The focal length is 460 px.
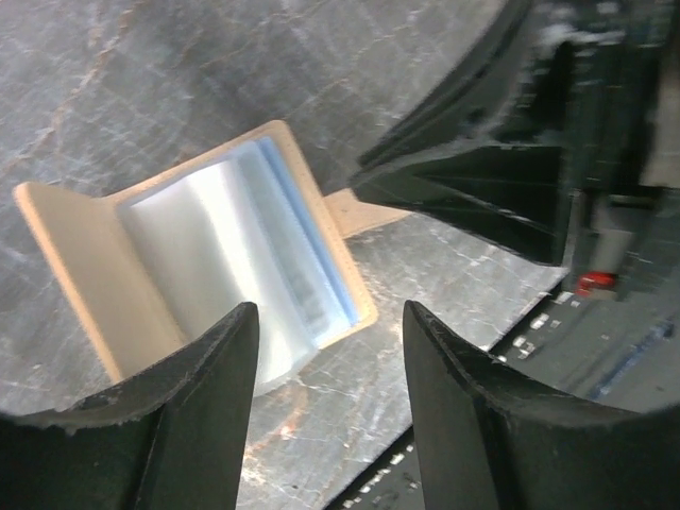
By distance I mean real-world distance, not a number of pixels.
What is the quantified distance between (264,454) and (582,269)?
0.163m

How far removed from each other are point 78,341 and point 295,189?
11.4 centimetres

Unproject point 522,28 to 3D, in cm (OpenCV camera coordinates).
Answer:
(3.6, -4.4, 9.0)

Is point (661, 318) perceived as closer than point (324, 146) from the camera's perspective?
No

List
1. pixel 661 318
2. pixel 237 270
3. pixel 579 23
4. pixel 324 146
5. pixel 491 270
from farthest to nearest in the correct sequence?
1. pixel 661 318
2. pixel 491 270
3. pixel 324 146
4. pixel 237 270
5. pixel 579 23

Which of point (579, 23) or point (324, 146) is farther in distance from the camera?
point (324, 146)

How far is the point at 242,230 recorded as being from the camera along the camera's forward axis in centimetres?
19.6

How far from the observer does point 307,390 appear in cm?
22.1

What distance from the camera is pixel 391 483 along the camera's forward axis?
0.234 m

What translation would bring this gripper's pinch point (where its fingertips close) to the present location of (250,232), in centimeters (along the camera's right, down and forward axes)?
(-3.5, -2.9, 4.9)

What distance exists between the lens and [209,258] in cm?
19.5

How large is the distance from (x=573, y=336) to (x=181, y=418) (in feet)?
0.813

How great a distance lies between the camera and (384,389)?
231 millimetres

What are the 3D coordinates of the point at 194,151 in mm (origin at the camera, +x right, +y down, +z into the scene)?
(-65, -46, 203)

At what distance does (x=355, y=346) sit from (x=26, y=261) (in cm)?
14.9

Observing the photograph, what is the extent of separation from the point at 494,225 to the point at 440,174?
0.088 feet

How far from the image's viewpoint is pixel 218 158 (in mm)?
200

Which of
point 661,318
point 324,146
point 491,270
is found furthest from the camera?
point 661,318

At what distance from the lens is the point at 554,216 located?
134mm

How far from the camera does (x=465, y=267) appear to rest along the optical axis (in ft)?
0.794

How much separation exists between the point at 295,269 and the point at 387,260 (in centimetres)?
4.8

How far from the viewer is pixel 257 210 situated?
0.201 m

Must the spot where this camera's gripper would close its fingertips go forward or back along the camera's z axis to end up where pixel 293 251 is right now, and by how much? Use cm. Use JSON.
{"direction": "forward", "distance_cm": 5.8}

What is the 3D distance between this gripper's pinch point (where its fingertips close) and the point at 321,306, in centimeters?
6.4

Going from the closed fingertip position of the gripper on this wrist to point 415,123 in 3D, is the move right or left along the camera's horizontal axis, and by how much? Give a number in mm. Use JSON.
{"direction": "right", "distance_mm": 27}

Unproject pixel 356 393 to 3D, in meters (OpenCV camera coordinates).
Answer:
(0.008, 0.069, 0.227)

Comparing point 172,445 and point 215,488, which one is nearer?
point 172,445
